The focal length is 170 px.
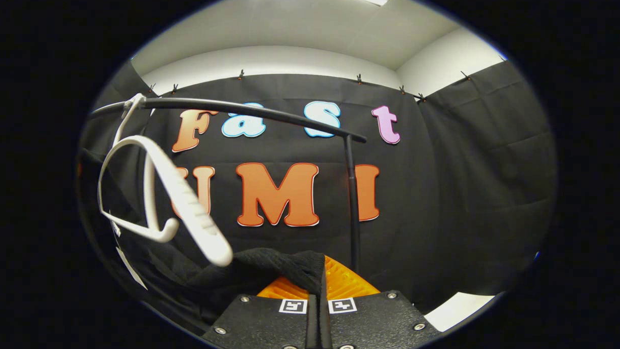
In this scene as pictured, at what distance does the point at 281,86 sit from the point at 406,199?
41.00 inches

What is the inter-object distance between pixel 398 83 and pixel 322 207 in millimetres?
2149

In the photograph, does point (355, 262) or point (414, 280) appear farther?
point (414, 280)

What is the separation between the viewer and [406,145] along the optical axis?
0.837 metres

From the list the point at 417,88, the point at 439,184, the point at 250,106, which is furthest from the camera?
the point at 417,88

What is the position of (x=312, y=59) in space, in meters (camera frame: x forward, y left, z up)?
(1.259, -0.008, 1.339)

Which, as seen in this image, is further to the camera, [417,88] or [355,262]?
[417,88]

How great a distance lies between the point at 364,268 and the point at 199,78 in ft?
6.073

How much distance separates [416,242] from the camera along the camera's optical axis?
0.732 m

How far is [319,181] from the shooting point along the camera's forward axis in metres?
0.732

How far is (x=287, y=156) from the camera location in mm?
743

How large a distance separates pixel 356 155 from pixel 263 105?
58.5 cm

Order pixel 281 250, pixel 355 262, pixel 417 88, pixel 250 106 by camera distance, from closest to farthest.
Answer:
pixel 250 106 → pixel 355 262 → pixel 281 250 → pixel 417 88

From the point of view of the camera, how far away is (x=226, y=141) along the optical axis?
0.730m

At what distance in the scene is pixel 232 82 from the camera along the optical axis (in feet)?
2.661

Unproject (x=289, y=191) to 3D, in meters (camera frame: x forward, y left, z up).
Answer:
(0.709, 0.092, -0.086)

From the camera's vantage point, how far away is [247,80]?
82.9 cm

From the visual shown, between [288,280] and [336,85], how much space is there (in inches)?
43.52

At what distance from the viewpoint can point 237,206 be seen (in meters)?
0.675

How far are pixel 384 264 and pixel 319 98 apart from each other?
3.721 feet

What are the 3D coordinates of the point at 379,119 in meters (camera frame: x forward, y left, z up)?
(0.842, -0.405, 0.369)

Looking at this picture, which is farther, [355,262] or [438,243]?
[438,243]

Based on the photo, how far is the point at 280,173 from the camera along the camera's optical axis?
725 millimetres
